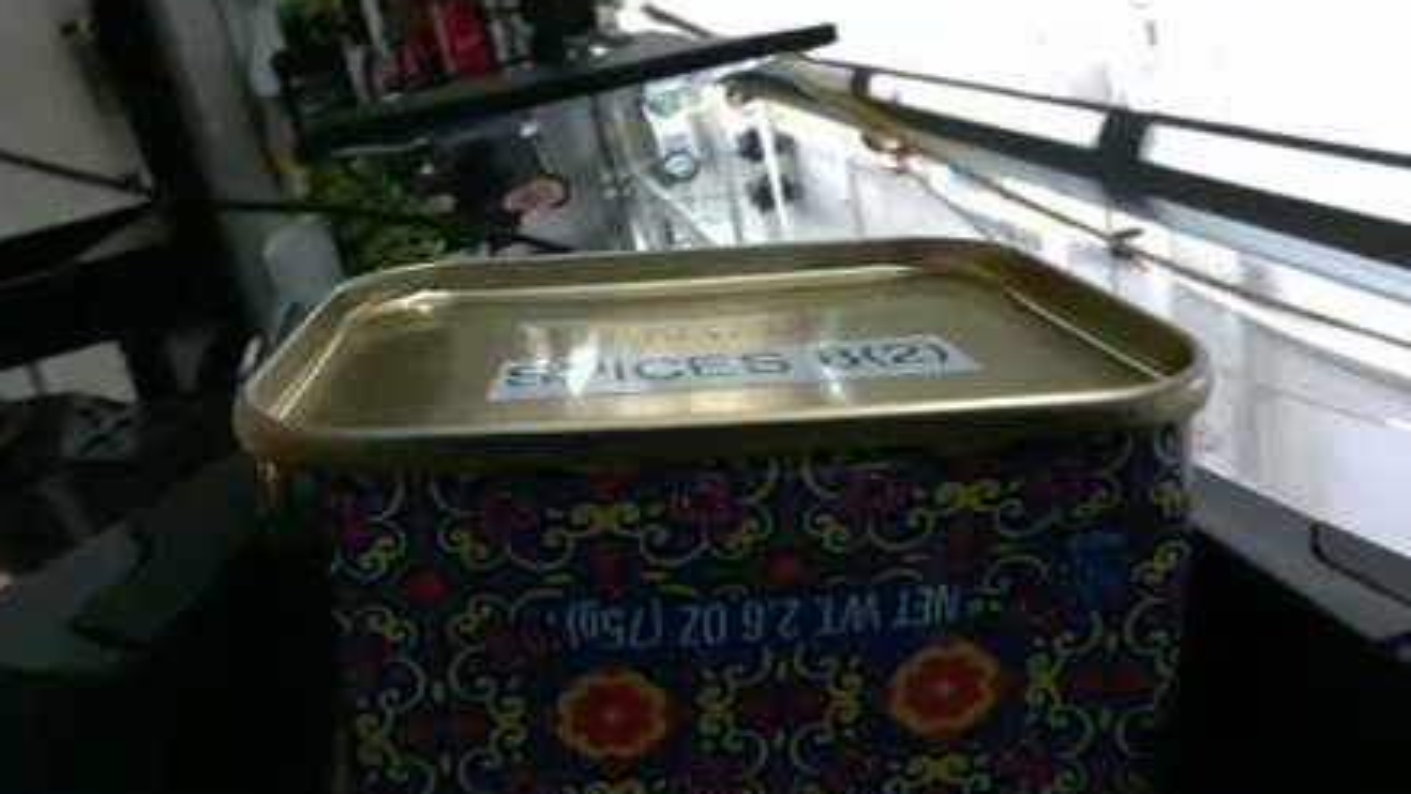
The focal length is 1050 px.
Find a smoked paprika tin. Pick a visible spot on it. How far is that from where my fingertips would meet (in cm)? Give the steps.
Where the fingertips would meet: pixel (694, 429), depth ≈ 11.0 cm
Smoked paprika tin: pixel (734, 506), depth ≈ 6.6 cm
Forward = object depth − fingertip depth = 6.6 − 11.0 = -4.4 cm
Right of the fingertips ≈ -0.1 cm
Down from the fingertips ≈ -0.3 cm
Distance = √(forward² + right² + down²) = √((-4.4)² + (-0.1)² + (-0.3)²) = 4.4 cm
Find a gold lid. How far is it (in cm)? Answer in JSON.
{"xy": [576, 361], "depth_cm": 8.1}
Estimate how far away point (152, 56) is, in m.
0.89
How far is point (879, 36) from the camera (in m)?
3.94
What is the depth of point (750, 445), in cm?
6.5
